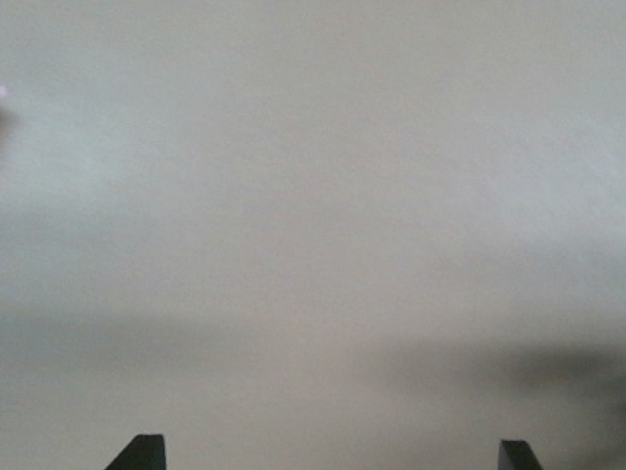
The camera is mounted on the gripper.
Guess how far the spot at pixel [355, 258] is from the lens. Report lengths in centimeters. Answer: ~39.6 centimeters
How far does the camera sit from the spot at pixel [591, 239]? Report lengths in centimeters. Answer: ~38.9 centimeters
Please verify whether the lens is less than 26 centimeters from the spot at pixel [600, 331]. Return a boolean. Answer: false
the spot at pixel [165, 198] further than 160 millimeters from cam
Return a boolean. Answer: true
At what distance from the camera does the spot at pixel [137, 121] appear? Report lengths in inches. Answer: ~15.6 inches
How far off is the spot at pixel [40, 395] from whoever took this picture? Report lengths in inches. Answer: ~16.1 inches
